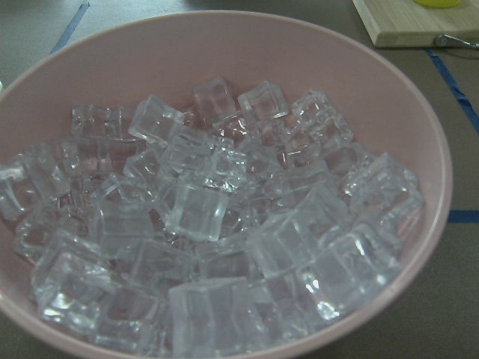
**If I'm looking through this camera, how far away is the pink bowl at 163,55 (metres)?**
Maybe 0.219 metres.

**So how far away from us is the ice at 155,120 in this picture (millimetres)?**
That's 207 millimetres.

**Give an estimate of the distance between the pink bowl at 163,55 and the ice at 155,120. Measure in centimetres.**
Around 4.4 centimetres, point to point.

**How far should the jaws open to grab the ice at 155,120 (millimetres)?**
Somewhere near 24 millimetres.

